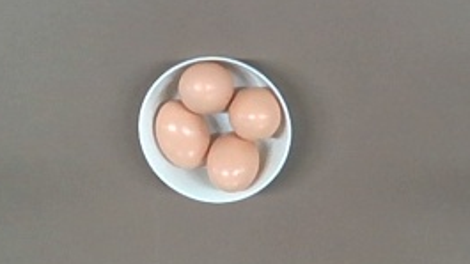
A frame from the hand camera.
**Question:** What's the distance from my viewpoint to the smooth orange-brown egg seen at <206, 84> in meters? Number only.
**Answer:** 0.518

**Question:** narrower than 0.053 m, the white bowl seen at <194, 183>? Return a boolean.
**Answer:** false

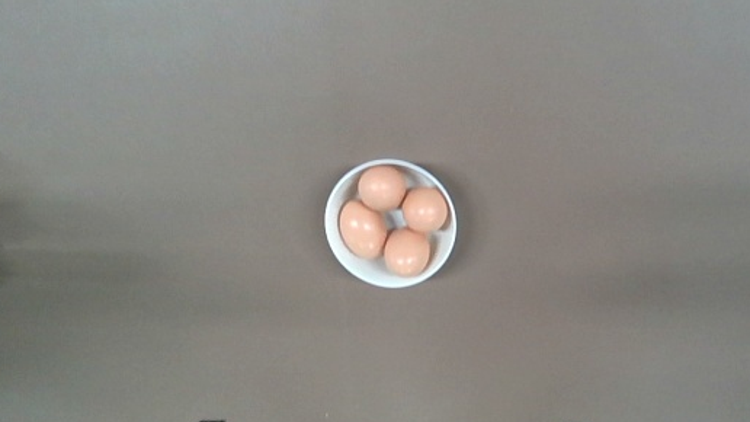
**Question:** What's the distance from my viewpoint to the white bowl seen at <371, 272> in meters? Number only.
**Answer:** 0.530

